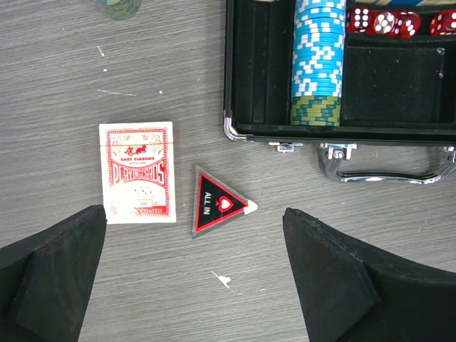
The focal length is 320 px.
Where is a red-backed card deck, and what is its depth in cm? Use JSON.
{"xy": [136, 143], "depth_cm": 28.7}
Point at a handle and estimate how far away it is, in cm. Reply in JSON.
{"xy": [338, 151], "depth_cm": 27.0}
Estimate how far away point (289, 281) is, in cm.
31.2
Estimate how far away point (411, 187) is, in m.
0.30
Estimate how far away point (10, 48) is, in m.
0.30
